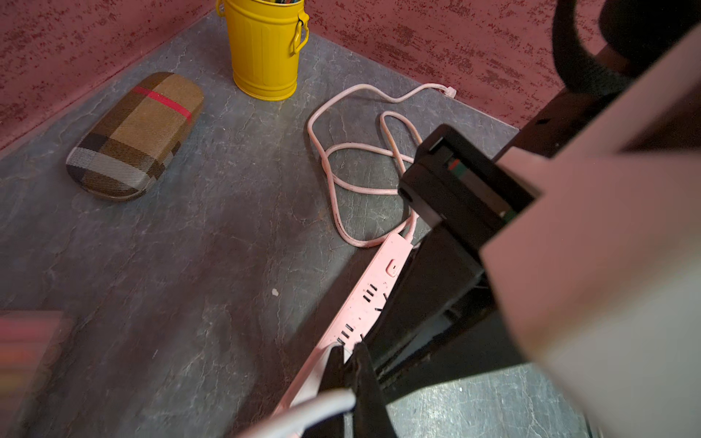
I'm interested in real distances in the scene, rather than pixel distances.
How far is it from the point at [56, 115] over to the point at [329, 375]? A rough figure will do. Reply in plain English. 39 cm or so.
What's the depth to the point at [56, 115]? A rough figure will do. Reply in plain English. Close to 26 cm.
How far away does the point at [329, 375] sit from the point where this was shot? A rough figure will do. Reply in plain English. 8 cm from the camera.
